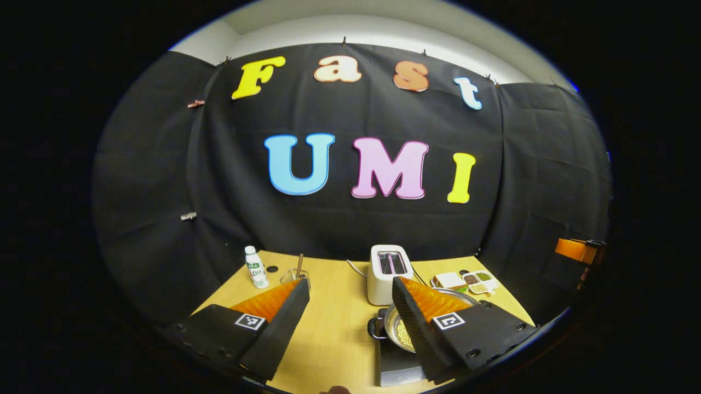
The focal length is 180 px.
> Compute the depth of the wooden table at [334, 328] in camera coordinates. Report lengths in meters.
0.401 m
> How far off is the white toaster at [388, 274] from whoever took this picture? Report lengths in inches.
19.1 in
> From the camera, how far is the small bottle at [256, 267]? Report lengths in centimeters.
50.5 cm
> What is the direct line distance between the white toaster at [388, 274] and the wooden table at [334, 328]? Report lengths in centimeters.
26.3 cm
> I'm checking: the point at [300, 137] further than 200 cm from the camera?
no
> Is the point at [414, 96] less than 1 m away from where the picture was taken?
yes
